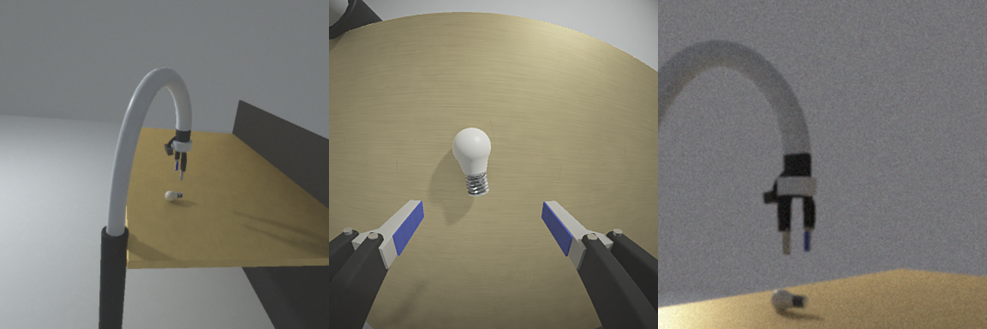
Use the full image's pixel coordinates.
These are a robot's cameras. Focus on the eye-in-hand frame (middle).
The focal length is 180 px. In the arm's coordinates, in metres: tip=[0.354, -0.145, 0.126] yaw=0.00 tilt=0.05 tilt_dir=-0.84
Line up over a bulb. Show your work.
Bulb: pixel (473, 159)
Where the gripper would land: (480, 173)
Offset right in the image ~ -0.007 m
Offset up in the image ~ 0.017 m
Image right, in the arm's axes = (cos(yaw), sin(yaw)) = (cos(0.00), sin(0.00)) = (1.000, 0.000)
Image up, in the arm's axes = (-sin(yaw), cos(yaw)) = (0.000, 1.000)
Move = offset right * image right + offset up * image up = -0.007 * (1.000, 0.000) + 0.017 * (0.000, 1.000) = (-0.007, 0.017) m
Goal = tip + move = (0.354, -0.145) + (-0.007, 0.017) = (0.347, -0.128) m
Length of the move = sqrt((-0.007)**2 + 0.017**2) = 0.018 m
Lined up before the move (within 0.02 m)? 0.018 < 0.02, so yes
